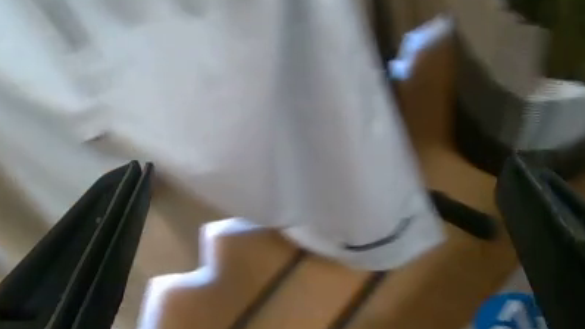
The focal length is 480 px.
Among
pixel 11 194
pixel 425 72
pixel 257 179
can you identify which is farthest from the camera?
pixel 425 72

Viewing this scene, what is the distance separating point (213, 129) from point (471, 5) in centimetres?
46.9

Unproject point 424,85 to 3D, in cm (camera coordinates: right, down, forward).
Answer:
(32.8, -19.7, 123.2)

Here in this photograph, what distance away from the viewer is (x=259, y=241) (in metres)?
1.058

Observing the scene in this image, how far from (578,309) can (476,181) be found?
975 mm

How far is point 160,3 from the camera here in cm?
38.1

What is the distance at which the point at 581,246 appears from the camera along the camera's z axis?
106 mm

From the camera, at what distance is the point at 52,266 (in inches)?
3.87

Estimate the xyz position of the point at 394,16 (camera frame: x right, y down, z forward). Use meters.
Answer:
(0.245, -0.356, 1.193)

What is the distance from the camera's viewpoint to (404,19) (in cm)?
123.2

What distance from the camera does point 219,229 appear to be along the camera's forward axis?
3.575 feet

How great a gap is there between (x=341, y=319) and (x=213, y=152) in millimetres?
572

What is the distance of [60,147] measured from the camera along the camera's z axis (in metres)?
0.550

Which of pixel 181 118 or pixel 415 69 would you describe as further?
pixel 415 69

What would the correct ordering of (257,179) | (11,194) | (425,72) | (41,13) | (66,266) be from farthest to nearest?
(425,72), (11,194), (257,179), (41,13), (66,266)

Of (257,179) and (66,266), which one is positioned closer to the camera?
(66,266)

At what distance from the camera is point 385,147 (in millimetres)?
504

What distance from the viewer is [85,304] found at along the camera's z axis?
0.318ft

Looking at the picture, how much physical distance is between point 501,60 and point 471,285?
1.390ft

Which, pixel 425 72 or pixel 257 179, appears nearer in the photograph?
pixel 257 179

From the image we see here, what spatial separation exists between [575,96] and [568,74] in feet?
0.206

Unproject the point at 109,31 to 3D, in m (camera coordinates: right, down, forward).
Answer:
(-0.148, -0.107, 0.393)

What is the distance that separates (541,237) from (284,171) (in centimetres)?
40.9
